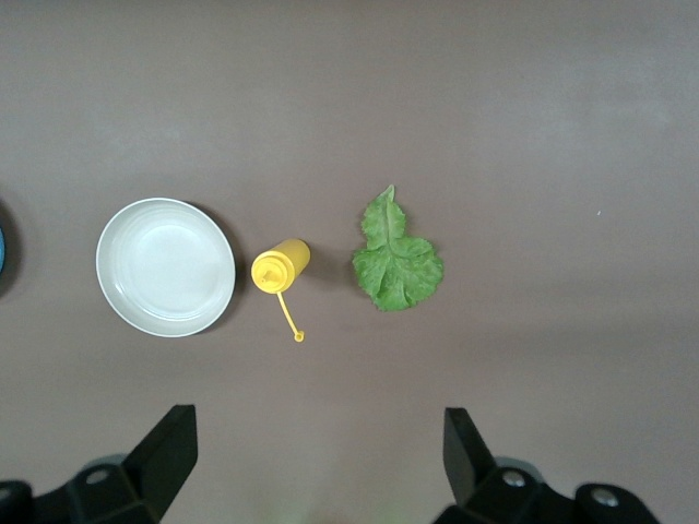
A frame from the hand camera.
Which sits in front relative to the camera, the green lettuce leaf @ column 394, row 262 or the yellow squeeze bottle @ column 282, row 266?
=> The yellow squeeze bottle, I think.
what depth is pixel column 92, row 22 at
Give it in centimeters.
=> 55.3 centimeters from the camera.
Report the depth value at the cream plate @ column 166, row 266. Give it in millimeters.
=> Depth: 603 millimeters.
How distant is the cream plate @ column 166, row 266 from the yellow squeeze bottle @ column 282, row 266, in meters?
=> Somewhere around 0.248 meters.
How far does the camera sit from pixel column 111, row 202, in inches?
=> It's about 23.5 inches away.
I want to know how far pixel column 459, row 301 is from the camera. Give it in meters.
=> I'd say 0.599 meters.
